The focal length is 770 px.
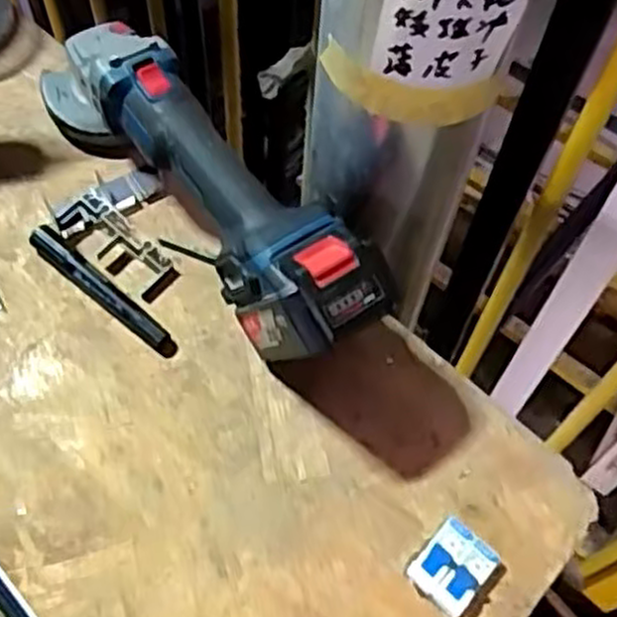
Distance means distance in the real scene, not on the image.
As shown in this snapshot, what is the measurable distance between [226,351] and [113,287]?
98 mm

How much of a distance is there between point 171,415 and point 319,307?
15.1 cm

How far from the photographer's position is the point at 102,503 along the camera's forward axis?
0.516 m

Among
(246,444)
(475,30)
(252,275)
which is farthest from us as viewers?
(246,444)

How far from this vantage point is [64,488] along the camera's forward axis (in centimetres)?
52.0

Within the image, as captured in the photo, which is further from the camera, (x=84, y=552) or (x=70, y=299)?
(x=70, y=299)

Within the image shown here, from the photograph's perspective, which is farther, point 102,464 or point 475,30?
point 102,464

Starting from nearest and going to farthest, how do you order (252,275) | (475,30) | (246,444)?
(475,30) → (252,275) → (246,444)

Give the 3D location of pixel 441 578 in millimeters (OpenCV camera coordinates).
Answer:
(77, 158, 498)

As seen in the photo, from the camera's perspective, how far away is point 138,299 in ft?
1.900

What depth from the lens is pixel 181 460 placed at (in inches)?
20.91

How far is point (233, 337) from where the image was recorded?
574mm

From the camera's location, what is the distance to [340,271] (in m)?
0.468

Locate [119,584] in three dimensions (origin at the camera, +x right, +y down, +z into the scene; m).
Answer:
(-0.117, 0.166, 0.493)

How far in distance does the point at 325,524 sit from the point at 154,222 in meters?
0.264

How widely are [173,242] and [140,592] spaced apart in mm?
251

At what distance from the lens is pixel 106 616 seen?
19.10 inches

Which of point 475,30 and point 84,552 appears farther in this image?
point 84,552

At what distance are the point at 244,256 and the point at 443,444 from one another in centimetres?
18.6

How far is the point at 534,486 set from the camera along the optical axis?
537 millimetres

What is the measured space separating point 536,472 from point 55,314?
0.354 meters

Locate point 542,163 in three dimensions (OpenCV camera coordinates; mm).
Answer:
(214, -135, 721)

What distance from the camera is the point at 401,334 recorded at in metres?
0.582
